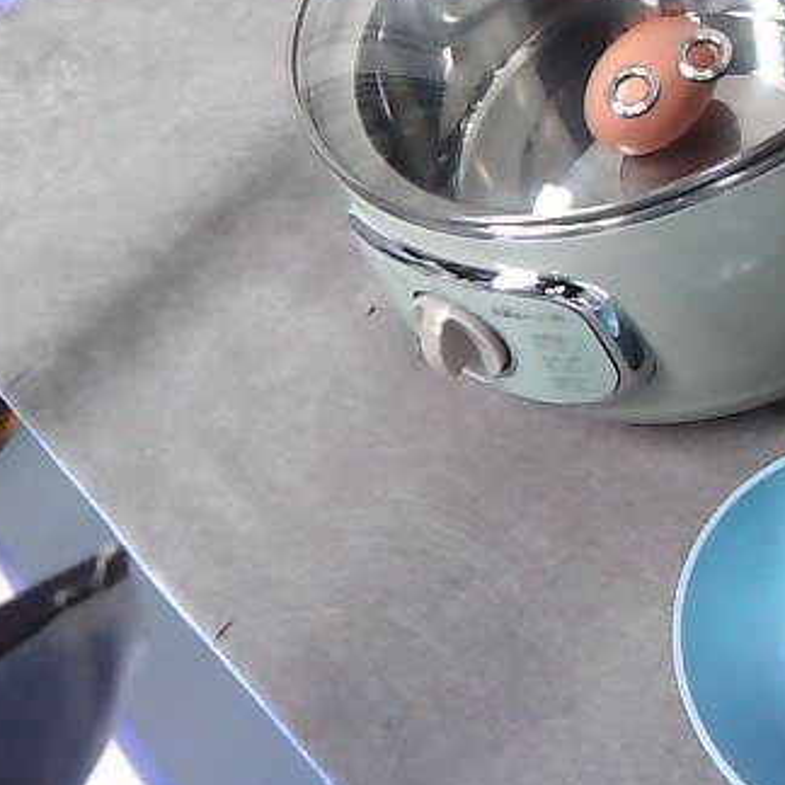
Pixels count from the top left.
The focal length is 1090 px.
- how far forward along the approach axis is the egg seen at <650, 86> relative to the finger tips
Report lengths in inches.
- 9.1 in
- Relative to the gripper, how far over to the left or right is the egg seen at <650, 86>, in inches?
- right by 1.6 in
- tell me up or down in the wrist image to point at the egg seen at <650, 86>
- up
